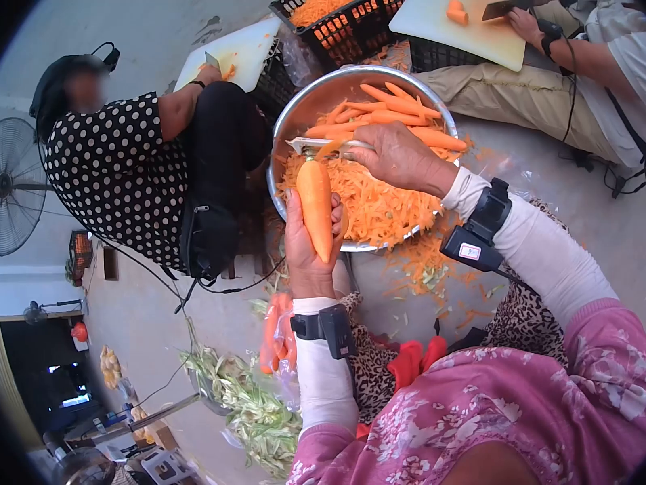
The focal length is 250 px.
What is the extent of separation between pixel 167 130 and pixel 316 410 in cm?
57.5

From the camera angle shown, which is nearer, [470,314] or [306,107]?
[470,314]

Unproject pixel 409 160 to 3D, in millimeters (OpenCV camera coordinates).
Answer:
(91, -86, 241)

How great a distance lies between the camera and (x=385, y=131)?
0.824 feet

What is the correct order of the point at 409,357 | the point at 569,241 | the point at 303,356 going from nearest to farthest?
the point at 569,241 < the point at 303,356 < the point at 409,357

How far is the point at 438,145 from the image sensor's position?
0.53 meters

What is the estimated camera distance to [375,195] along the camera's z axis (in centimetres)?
58.2

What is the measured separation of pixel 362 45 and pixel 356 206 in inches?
25.20

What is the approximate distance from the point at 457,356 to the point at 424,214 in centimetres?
34.9

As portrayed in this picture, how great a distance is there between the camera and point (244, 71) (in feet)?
2.10

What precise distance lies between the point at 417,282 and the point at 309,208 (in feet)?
1.67

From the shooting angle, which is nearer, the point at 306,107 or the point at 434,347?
the point at 434,347

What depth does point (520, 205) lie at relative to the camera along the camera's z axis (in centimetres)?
19.6

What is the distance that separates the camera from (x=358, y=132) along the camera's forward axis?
0.28m

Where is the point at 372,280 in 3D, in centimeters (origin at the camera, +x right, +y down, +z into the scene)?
(15.4, 12.1, 76.6)

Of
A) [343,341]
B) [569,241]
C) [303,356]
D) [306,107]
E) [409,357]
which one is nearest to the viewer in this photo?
[569,241]

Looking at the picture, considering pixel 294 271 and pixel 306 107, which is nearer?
pixel 294 271

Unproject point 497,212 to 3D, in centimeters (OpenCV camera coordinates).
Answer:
(17.6, -2.9, 20.4)

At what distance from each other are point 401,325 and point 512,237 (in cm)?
58.2

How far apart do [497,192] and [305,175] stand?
0.23 metres

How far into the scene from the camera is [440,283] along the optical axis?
0.67 metres

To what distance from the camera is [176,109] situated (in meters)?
0.42

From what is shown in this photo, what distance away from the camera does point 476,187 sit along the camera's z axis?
8.39 inches
